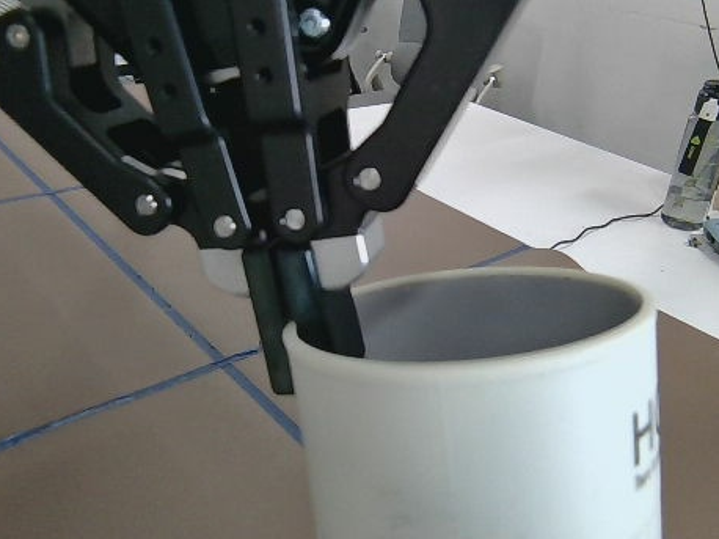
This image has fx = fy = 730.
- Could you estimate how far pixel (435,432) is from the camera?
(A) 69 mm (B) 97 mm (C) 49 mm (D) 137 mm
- (D)
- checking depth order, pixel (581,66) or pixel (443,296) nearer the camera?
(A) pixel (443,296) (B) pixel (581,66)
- (A)
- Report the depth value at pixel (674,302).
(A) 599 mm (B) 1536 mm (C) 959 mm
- (C)
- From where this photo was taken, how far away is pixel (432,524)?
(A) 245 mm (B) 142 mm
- (B)
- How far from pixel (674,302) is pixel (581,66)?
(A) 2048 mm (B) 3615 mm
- (A)
